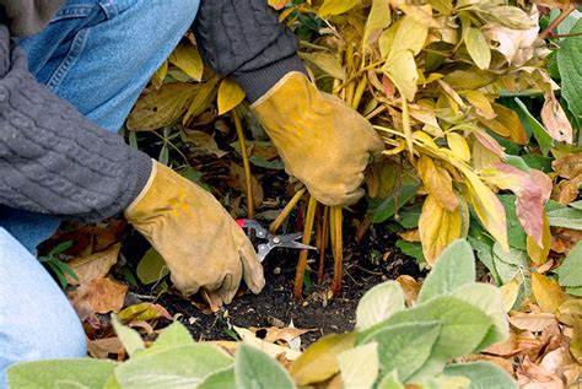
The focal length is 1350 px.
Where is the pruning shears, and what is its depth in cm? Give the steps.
Pixel: (271, 238)
Edges: (237, 223), (316, 249)
Size in the image = sqrt((316 - 237)^2 + (249 - 223)^2) = 83 px
Physical size: about 11.4 cm
Depth = focal length * physical size / size in the image = 1350 * 11.4 / 83 = 185.4 cm
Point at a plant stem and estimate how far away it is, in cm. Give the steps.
Pixel: (244, 162)
Edges: (235, 108), (253, 216)
Size in the image = sqrt((253 - 235)^2 + (216 - 108)^2) = 109 px
Physical size: about 15.2 cm
Depth = focal length * physical size / size in the image = 1350 * 15.2 / 109 = 188.3 cm
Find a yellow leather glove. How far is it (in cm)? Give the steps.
Pixel: (194, 237)
Edges: (146, 184), (254, 292)
Size in the image = sqrt((254 - 146)^2 + (292 - 184)^2) = 153 px
Physical size: about 20.2 cm
Depth = focal length * physical size / size in the image = 1350 * 20.2 / 153 = 178.2 cm
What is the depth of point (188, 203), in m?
1.768
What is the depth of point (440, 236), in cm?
173.1
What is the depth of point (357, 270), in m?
1.950
